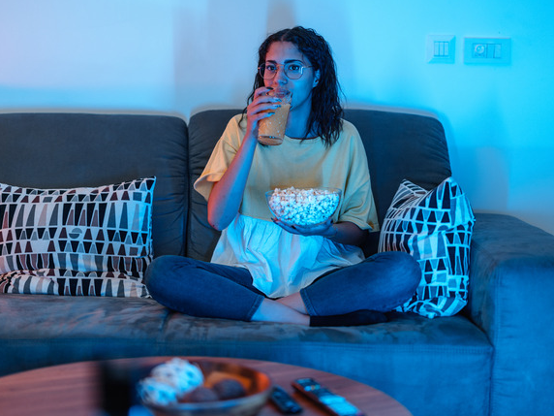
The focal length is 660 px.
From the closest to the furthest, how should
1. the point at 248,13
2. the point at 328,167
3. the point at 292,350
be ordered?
the point at 292,350 < the point at 328,167 < the point at 248,13

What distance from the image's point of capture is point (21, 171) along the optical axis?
208 cm

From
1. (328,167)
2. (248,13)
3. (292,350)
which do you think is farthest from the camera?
(248,13)

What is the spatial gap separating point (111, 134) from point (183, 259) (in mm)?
668

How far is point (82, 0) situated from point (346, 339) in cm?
159

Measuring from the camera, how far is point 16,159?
6.84 feet

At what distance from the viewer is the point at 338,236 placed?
1897 mm

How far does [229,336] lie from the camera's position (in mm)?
1497

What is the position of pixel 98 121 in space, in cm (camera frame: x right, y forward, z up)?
(-59, 216, 28)

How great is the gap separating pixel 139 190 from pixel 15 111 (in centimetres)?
72

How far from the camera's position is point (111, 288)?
1.89 meters

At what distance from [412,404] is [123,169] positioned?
1.16 metres

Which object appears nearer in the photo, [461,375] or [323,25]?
[461,375]

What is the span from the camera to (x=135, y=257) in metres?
1.96

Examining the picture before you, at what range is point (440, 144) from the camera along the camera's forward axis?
2.24 metres

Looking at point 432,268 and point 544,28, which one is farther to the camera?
point 544,28

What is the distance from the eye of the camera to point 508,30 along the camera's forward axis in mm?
2382

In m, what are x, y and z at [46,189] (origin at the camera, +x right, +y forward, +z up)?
(-0.72, 2.04, 0.06)

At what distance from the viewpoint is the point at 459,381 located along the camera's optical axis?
1.50 m

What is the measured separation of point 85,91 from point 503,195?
62.0 inches

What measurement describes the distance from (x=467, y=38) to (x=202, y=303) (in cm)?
144

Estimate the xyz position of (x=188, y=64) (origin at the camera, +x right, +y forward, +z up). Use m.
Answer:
(-0.32, 2.39, 0.52)

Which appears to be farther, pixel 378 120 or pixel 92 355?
pixel 378 120
